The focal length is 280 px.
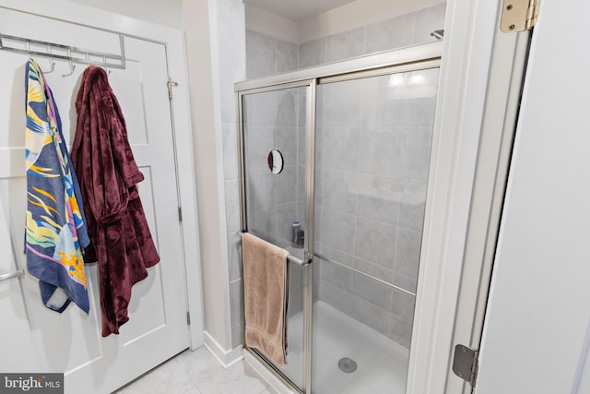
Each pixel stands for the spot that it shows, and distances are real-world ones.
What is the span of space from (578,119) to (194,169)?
5.46 feet

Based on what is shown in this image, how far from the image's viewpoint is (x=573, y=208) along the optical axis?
1.41 feet

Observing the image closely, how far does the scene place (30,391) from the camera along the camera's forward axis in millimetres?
1320

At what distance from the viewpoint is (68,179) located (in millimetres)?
1186

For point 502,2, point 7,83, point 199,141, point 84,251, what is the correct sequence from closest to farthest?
1. point 502,2
2. point 7,83
3. point 84,251
4. point 199,141

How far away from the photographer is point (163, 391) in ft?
5.26

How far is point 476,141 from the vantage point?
55 cm

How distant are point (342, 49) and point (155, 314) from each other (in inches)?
81.8

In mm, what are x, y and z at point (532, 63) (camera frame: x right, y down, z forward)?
(388, -219, 455)

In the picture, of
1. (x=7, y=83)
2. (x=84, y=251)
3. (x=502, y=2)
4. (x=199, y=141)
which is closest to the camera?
(x=502, y=2)

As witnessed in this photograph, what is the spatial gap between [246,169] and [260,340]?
3.33 ft

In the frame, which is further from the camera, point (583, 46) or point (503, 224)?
point (503, 224)

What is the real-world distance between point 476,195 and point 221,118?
1.29 meters

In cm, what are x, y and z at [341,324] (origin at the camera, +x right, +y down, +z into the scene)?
(33, 90, 197)

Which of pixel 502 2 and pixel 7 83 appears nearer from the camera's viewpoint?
pixel 502 2

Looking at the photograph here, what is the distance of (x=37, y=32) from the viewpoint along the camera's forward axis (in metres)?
1.14

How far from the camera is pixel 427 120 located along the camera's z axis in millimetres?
1340

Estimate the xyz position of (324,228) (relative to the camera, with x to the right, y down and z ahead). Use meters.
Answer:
(0.17, 0.18, 1.57)

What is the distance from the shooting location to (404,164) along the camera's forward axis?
1.44 meters

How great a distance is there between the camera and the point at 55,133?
1.14 meters

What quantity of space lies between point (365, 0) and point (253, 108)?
38.3 inches

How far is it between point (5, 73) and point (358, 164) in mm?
1596
